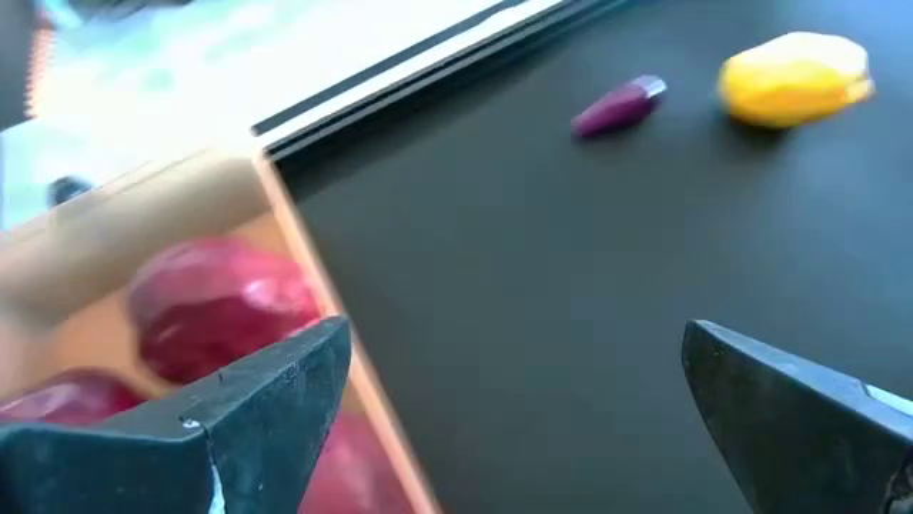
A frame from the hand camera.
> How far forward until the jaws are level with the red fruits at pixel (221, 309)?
About 9.9 centimetres
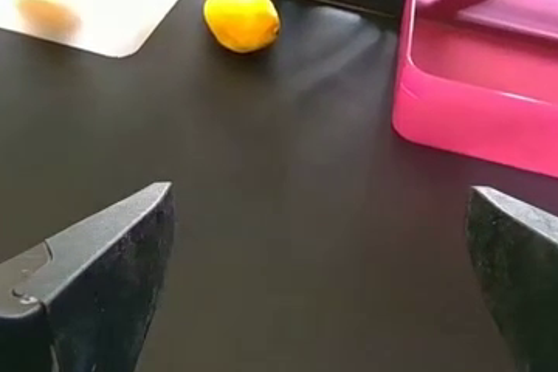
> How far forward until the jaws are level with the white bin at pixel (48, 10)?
About 29.1 centimetres
